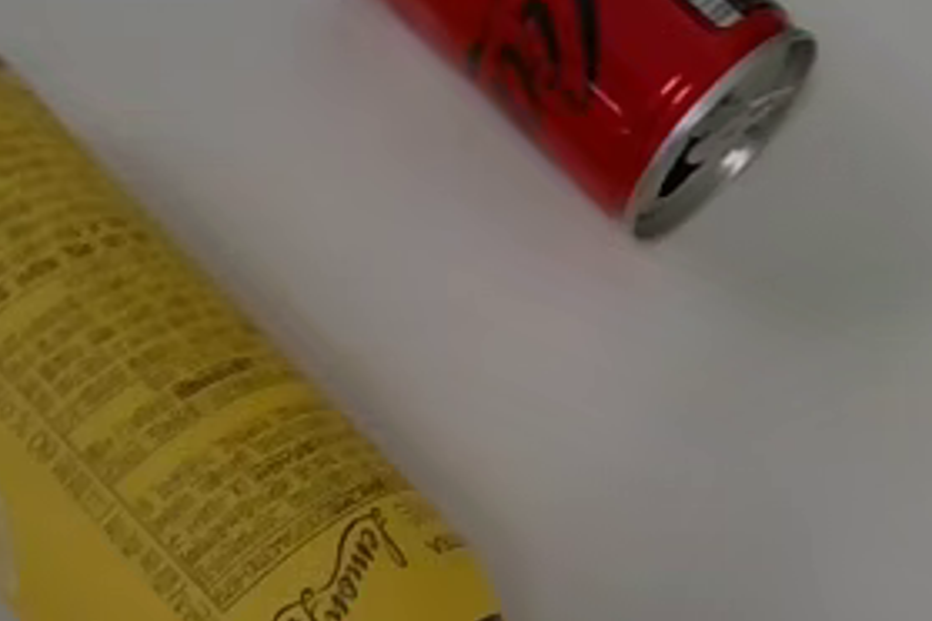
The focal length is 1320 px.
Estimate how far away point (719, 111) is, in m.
0.245
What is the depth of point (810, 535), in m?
0.266
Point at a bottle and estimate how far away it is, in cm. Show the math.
Pixel: (222, 565)
Opposite edges: (18, 614), (282, 358)
Size in pixels = sqrt((282 - 18)**2 + (614 - 358)**2) = 368 px
Real size ~ 5.8 cm
Depth = focal length * real size / size in pixels = 1320 * 5.8 / 368 = 20.8 cm
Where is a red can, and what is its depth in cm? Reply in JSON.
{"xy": [639, 58], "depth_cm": 23.5}
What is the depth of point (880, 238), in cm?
28.3
